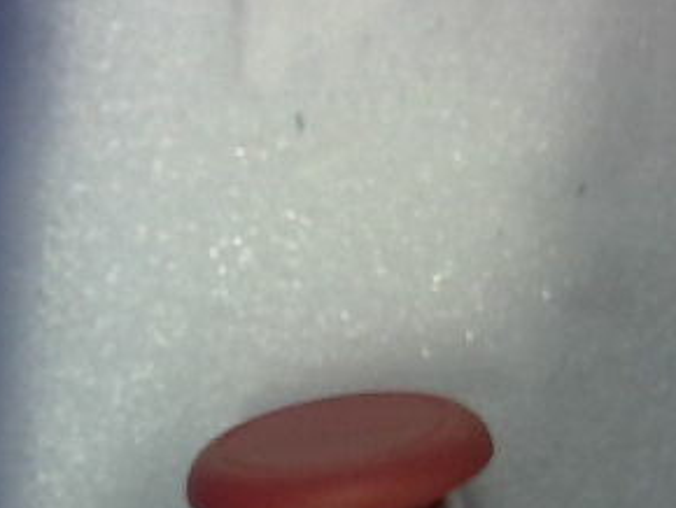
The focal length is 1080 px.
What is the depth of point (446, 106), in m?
0.150
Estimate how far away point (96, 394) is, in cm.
15.7
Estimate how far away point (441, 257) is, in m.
0.152
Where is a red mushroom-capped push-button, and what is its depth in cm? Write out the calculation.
Position in the image: (334, 476)
Edges: (195, 505), (490, 446)
Apparent size = √((490 − 195)² + (505 − 446)²) = 301 px
True size ≈ 3.7 cm
Distance = focal length × true size ÷ apparent size = 1080 × 3.7 ÷ 301 = 13.3 cm
